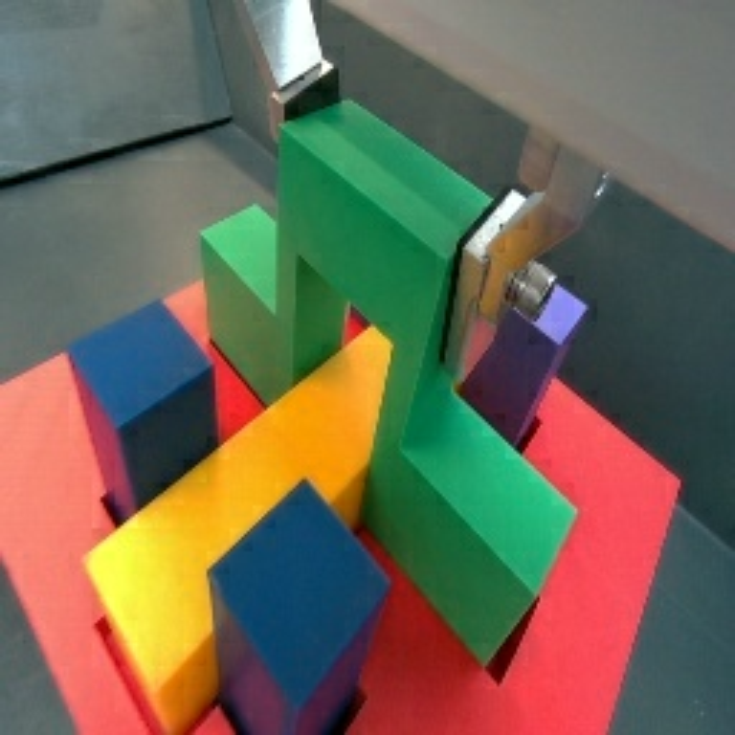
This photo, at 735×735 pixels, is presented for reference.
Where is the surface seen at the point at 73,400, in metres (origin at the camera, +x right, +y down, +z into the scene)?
(-0.118, 0.010, 0.183)

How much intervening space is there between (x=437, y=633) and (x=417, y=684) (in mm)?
16

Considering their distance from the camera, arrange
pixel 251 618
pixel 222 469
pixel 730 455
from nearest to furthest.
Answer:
pixel 251 618, pixel 222 469, pixel 730 455

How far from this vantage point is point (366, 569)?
0.104 meters

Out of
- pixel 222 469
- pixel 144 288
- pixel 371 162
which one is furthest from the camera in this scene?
pixel 144 288

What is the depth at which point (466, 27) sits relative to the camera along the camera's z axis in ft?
0.224

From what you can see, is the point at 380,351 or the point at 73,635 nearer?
the point at 73,635

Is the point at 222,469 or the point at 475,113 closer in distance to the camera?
the point at 222,469

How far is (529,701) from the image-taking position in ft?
0.487

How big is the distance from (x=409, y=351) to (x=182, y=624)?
0.264 ft

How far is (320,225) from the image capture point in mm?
125

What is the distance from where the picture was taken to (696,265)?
0.251m

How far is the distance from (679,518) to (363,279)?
10.55 inches

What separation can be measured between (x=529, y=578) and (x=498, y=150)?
0.251 m

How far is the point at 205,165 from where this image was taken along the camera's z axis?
1.341 ft

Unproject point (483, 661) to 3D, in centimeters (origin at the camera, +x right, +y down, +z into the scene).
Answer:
(4.1, 7.3, 14.7)

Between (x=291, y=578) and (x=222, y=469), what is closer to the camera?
(x=291, y=578)

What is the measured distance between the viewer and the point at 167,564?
4.90 inches

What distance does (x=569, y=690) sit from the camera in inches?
6.02

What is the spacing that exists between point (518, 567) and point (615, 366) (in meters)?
0.214

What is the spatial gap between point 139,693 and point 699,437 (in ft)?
1.000

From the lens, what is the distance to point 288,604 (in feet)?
0.318

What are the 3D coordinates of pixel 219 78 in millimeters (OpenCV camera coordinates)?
(-144, -223, 458)
